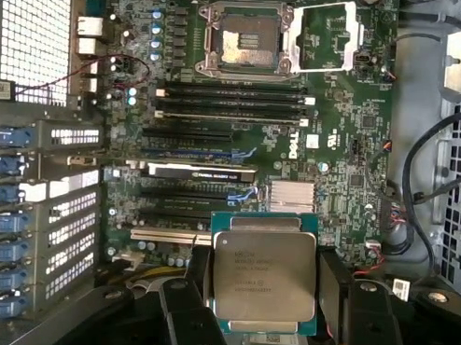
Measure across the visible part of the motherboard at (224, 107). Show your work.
Real size ≈ 29.4 cm
Opposite edges: (96, 104), (390, 112)
Size in pixels = √((390 - 96)² + (112 - 104)²) = 294 px
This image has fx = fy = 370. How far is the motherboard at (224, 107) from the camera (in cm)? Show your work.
Depth = focal length · real size / size in pixels = 370 · 29.4 / 294 = 37.0 cm
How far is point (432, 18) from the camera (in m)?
0.372
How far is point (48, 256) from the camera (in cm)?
28.9
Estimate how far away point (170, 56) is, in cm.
37.0
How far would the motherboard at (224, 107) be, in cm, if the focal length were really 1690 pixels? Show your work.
Depth = focal length · real size / size in pixels = 1690 · 29.4 / 294 = 169.0 cm
